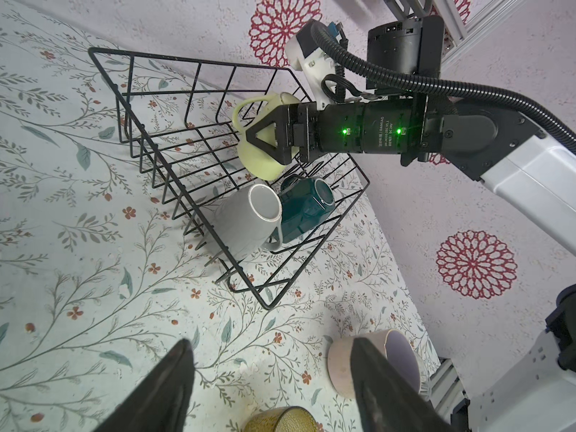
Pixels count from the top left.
> Compared with pixel (279, 45), is pixel (100, 131) farther from the camera?
No
> Compared with pixel (549, 389), is pixel (28, 244) farther from the camera?
No
> the depth at pixel (552, 63) in millimetres? No need to be exact. Just the number.
596
> Range to pixel (535, 237) in millimetres? No need to be exact. Just the number.
607
> Report the depth value at pixel (501, 275). [millimetres] No need to be exact. Just the number.
646
